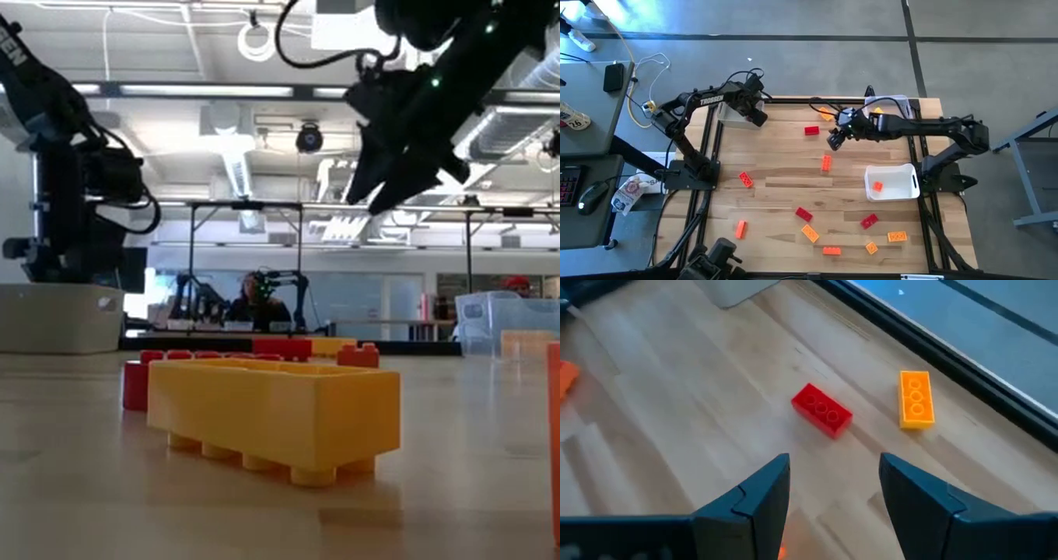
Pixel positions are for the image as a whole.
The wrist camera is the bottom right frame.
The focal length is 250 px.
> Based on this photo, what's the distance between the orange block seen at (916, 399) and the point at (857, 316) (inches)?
It's about 6.1 in.
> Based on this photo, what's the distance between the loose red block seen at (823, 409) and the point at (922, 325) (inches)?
It's about 7.7 in.
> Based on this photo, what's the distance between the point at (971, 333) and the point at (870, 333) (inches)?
It's about 5.3 in.
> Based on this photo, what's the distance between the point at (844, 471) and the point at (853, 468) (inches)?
It's about 0.4 in.
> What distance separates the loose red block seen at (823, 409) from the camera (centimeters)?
Somewhere near 28.3 cm.
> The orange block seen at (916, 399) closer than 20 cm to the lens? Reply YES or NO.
NO
